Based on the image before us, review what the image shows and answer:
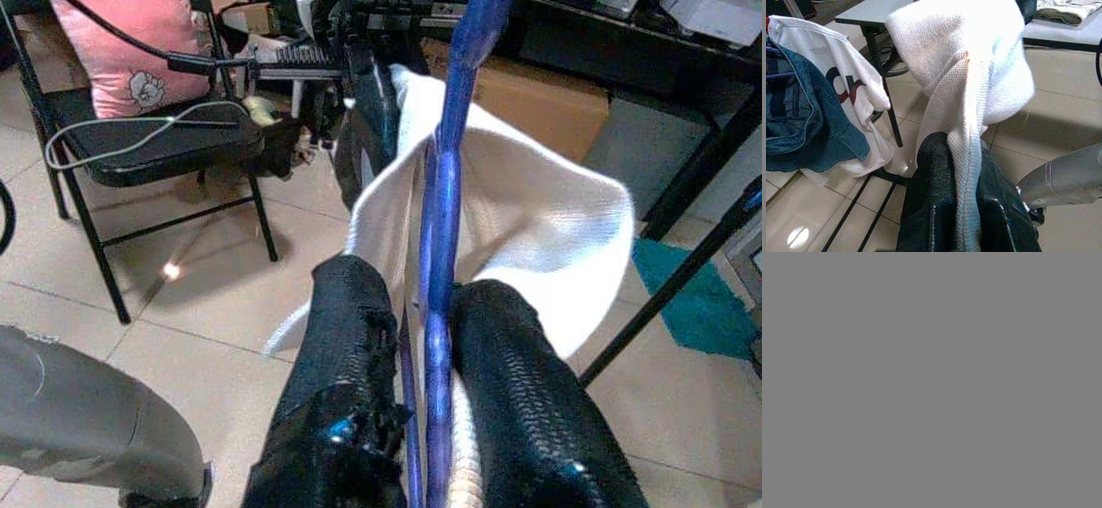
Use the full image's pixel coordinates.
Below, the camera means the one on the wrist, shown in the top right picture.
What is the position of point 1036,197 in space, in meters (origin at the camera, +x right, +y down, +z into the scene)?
(0.226, 0.162, 0.478)

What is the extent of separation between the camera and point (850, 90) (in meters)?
0.55

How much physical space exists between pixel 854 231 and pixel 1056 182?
81.4cm

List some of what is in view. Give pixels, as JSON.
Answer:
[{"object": "grey table", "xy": [870, 10]}]

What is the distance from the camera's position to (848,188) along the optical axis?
1012 mm

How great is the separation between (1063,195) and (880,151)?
0.57 meters

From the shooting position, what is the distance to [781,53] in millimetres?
413

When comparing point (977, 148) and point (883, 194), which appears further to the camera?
point (883, 194)

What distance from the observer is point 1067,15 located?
19.87 inches

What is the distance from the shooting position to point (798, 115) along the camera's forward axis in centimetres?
51.8

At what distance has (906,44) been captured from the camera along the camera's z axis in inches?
4.63

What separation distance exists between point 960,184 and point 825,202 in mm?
1111

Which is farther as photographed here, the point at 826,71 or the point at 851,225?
the point at 851,225

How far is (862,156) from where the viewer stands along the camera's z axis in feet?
2.13

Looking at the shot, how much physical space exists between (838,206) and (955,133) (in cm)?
106.4

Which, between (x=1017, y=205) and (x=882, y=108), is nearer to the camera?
(x=1017, y=205)

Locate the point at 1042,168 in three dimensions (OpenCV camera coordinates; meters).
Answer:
(0.233, 0.093, 0.464)

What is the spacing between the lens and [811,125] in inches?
18.07
